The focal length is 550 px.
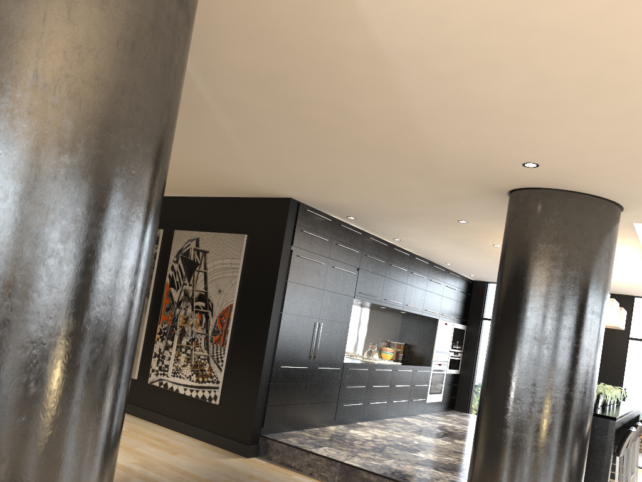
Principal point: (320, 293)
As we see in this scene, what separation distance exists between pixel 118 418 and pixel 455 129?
2.65m

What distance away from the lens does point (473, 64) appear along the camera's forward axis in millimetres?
2434

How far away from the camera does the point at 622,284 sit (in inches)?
320

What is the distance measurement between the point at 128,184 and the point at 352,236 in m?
5.82

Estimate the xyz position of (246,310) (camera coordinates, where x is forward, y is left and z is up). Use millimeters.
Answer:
(5963, 807, -175)

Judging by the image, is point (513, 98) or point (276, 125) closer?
point (513, 98)

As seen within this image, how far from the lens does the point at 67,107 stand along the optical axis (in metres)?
1.01

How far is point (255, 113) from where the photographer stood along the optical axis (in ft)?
11.4

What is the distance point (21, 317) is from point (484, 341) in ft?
33.4

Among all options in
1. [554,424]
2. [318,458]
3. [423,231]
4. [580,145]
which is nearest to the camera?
[580,145]

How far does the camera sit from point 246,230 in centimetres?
611

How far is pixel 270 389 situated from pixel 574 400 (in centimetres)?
301

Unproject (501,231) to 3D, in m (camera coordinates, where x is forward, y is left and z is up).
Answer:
(5.83, -1.90, 0.65)

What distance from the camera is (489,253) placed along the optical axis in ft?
23.9

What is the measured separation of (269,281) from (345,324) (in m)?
1.48

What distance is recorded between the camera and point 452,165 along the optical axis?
388 cm

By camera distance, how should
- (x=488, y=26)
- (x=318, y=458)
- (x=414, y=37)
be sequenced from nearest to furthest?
(x=488, y=26)
(x=414, y=37)
(x=318, y=458)

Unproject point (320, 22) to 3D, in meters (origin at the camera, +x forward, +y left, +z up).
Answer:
(2.29, 0.00, 1.13)

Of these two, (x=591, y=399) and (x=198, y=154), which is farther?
(x=198, y=154)

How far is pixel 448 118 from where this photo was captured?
308 centimetres

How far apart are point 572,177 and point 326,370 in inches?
150

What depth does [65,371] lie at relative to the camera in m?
1.05

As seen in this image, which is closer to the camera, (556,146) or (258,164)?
(556,146)
